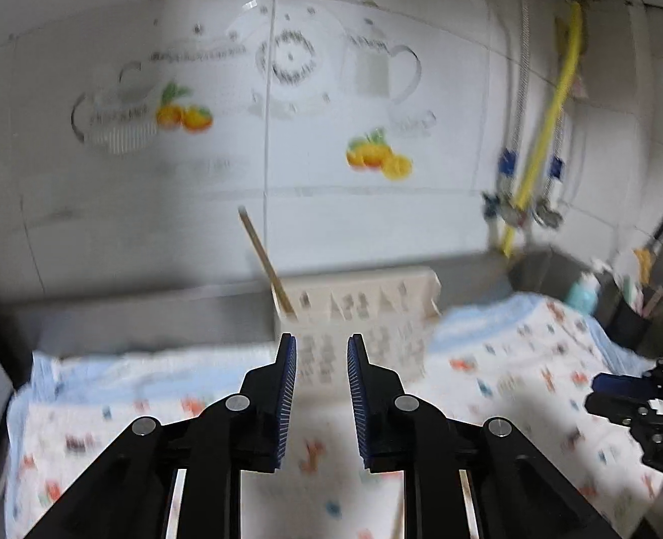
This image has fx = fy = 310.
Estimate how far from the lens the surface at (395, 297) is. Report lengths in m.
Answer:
approx. 0.38 m
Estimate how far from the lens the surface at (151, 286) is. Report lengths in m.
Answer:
approx. 0.35 m
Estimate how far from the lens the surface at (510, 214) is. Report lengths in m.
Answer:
approx. 0.45 m
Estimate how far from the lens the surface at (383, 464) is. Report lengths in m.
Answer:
approx. 0.07 m
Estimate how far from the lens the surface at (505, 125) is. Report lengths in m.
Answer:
approx. 0.43 m
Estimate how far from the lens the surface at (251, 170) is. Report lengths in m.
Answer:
approx. 0.34 m
